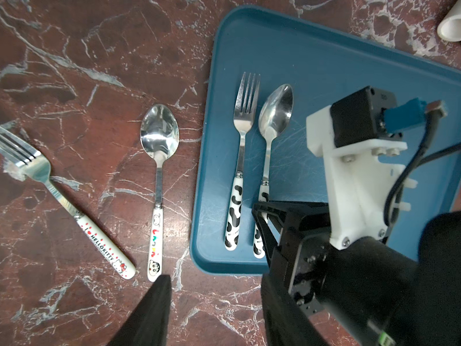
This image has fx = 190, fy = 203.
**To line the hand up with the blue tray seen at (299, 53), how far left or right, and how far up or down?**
Right: 0.092 m and up: 0.100 m

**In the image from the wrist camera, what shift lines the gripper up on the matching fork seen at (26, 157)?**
Left: 0.176 m and up: 0.017 m

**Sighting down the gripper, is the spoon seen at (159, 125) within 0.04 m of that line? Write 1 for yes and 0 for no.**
0

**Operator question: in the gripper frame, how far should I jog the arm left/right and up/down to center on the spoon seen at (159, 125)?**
Left: 0.052 m and up: 0.043 m

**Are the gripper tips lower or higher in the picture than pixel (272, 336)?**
Higher

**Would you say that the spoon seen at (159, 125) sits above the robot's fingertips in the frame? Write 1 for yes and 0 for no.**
1

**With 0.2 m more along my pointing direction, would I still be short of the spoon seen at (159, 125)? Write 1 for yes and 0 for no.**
0

